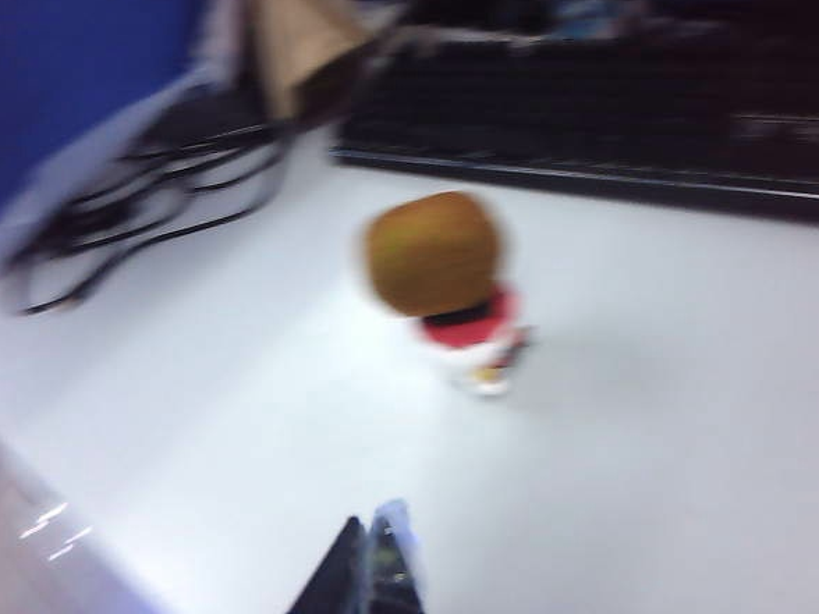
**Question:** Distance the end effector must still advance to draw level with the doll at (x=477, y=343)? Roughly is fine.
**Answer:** 176 mm

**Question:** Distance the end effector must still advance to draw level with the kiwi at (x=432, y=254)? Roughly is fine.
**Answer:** 177 mm

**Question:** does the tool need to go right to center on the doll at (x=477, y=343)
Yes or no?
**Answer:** yes

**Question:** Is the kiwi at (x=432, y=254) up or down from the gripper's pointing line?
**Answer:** down

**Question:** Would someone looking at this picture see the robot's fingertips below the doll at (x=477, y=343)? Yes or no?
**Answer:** yes

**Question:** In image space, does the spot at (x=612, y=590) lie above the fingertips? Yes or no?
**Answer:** no

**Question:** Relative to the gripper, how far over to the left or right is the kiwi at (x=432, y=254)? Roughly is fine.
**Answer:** right 8 mm

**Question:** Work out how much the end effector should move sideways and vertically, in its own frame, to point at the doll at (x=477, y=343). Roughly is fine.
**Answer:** right 29 mm and down 100 mm

